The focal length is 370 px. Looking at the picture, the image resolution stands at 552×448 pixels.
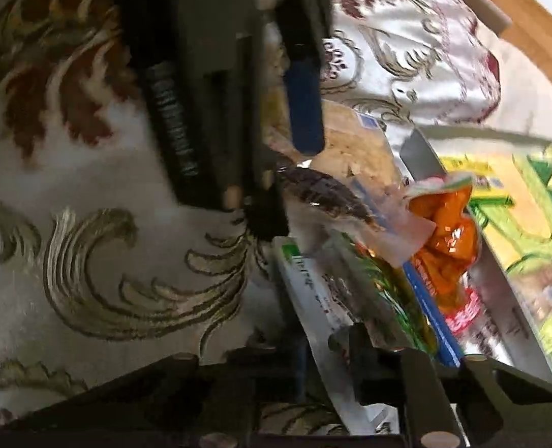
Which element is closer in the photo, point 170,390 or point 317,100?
point 170,390

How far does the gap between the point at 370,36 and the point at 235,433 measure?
0.33m

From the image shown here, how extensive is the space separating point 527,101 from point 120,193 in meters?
0.48

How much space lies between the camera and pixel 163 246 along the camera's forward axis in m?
0.15

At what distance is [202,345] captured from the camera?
0.436 ft

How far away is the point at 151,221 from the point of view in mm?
156

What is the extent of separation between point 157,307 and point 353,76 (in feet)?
0.81

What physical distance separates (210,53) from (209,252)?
0.10 m

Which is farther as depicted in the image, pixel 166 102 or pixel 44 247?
pixel 44 247

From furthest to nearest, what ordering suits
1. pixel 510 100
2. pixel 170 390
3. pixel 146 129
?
pixel 510 100, pixel 146 129, pixel 170 390

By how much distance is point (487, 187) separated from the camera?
31.0 cm

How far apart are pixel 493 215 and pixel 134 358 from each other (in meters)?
0.32

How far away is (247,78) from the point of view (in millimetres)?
100

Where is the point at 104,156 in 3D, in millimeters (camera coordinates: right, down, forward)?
(-83, -33, 168)

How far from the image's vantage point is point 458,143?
0.34 meters

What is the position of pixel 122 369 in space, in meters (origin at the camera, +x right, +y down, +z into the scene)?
(-0.054, 0.048, 0.117)

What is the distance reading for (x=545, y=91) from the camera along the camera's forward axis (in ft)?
1.30

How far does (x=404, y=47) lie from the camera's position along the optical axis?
12.94 inches

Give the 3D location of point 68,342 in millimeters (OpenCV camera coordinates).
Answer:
(-76, 40, 117)

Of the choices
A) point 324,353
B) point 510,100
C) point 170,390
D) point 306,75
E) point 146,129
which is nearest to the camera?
point 170,390

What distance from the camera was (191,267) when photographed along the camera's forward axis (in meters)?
0.15

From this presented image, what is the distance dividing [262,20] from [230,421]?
104 mm

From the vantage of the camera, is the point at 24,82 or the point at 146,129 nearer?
the point at 24,82
